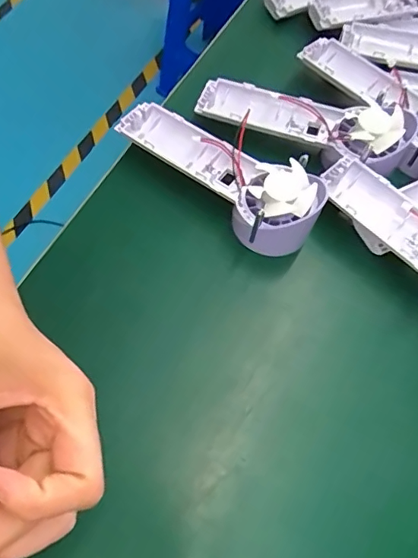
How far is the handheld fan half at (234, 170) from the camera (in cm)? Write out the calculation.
Edges: (137, 105), (306, 240)
Physical span: about 17.0 cm
Apparent span = sqrt((306 - 137)^2 + (240 - 105)^2) = 216 px
Focal length: about 490 px
Depth = focal length * physical span / apparent span = 490 * 17.0 / 216 = 38.6 cm
